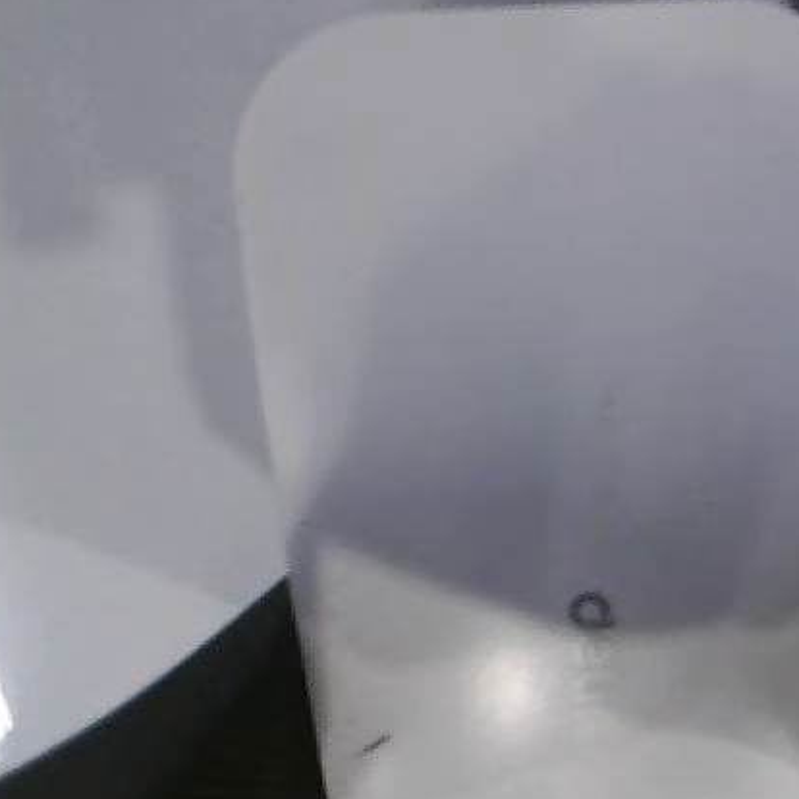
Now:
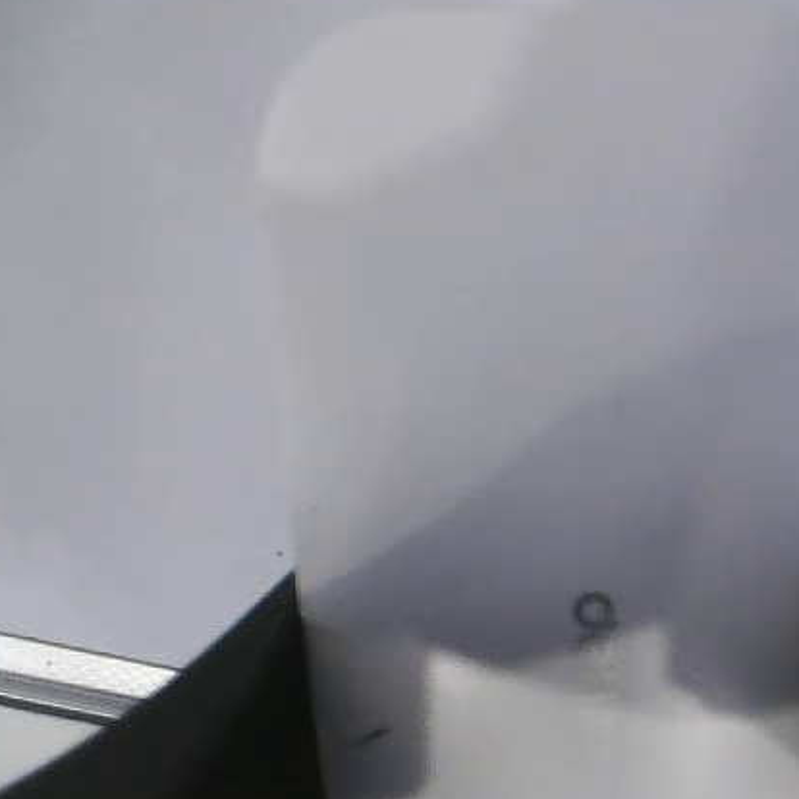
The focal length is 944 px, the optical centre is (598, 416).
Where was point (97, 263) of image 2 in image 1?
out of view
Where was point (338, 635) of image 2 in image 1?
moved
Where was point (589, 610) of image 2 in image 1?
moved
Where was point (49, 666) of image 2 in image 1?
out of view
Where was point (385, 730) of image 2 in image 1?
moved
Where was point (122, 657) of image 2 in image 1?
out of view
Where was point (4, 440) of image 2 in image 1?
out of view
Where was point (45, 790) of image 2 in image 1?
on the gripper
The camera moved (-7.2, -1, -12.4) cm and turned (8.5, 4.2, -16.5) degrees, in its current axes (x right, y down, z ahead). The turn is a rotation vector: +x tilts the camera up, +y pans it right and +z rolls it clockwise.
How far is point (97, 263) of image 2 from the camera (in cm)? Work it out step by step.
Match in image 1: out of view, so can't triangulate
Estimated depth: about 23.5 cm
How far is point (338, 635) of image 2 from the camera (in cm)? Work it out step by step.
Match in image 1: it moved, so can't triangulate
Estimated depth: about 9.8 cm
